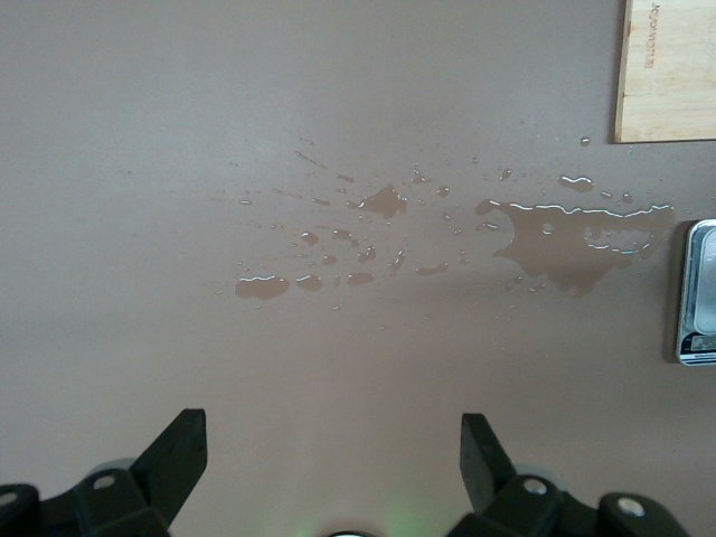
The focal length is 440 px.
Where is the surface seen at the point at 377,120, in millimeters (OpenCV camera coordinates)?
(20, -192, 543)

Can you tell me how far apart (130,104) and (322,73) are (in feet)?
0.799

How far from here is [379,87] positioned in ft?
1.751

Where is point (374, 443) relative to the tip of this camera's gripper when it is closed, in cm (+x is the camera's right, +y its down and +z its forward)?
(2.9, 19.3, 48.5)

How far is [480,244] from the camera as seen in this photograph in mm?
579

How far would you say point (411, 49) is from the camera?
20.63 inches

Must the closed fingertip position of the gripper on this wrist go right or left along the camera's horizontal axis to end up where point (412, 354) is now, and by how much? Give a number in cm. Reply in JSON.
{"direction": "right", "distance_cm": 8.2}

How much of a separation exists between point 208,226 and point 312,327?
0.195 metres

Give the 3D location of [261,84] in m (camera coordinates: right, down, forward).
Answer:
(-0.124, -0.233, 0.532)

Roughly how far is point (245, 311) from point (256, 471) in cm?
25.7

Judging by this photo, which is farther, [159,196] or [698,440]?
[698,440]

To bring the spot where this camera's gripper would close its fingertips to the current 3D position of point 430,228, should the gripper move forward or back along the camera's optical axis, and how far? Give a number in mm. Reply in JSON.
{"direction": "forward", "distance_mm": 410}

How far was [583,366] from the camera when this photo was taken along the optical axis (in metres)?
0.622

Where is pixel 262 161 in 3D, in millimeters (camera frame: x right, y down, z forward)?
(-127, -143, 554)

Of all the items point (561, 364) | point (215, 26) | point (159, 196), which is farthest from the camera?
point (561, 364)

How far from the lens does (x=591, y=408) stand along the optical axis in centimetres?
63.8

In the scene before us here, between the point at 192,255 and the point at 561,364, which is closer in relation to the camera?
the point at 192,255

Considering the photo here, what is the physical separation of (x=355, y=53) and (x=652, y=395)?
2.082ft

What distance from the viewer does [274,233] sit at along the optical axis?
575 millimetres

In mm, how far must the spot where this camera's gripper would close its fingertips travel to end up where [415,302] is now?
443

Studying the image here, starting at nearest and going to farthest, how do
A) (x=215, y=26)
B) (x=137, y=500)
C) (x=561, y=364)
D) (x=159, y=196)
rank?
(x=137, y=500) → (x=215, y=26) → (x=159, y=196) → (x=561, y=364)

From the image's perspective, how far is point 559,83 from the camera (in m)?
0.533

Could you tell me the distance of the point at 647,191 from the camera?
0.564m

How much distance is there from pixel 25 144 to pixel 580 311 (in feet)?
2.514

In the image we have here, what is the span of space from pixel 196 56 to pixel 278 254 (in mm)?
262

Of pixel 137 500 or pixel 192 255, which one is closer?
pixel 137 500

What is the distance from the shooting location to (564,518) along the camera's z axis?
0.098 meters
